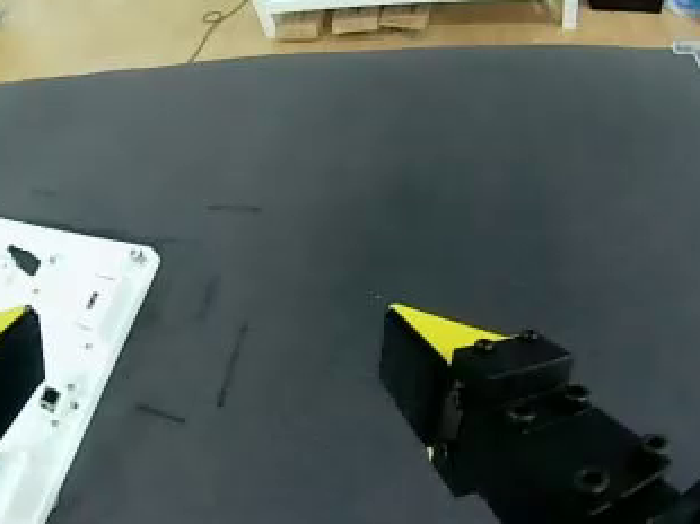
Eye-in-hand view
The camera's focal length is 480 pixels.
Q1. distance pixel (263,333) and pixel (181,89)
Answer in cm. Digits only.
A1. 28.5

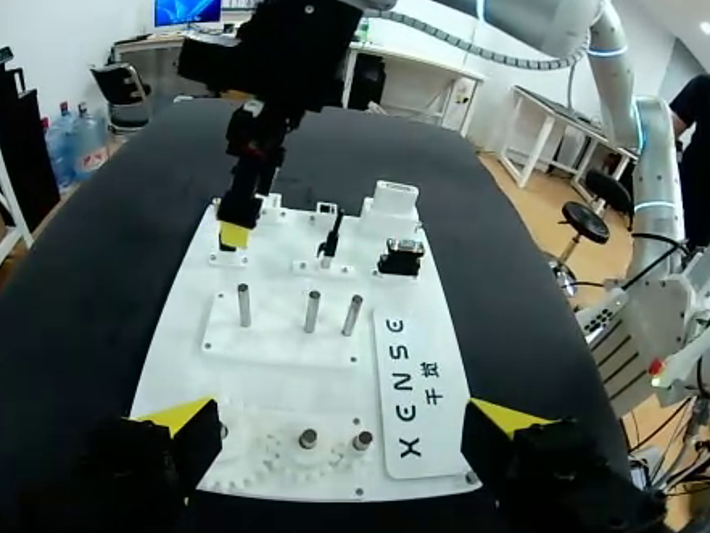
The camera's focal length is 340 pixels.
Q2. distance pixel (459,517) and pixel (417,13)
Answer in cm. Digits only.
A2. 281.3

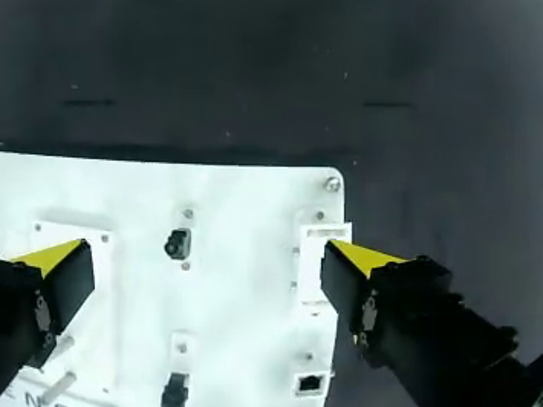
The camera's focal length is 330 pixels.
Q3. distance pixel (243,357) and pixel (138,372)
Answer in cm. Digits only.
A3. 6.8

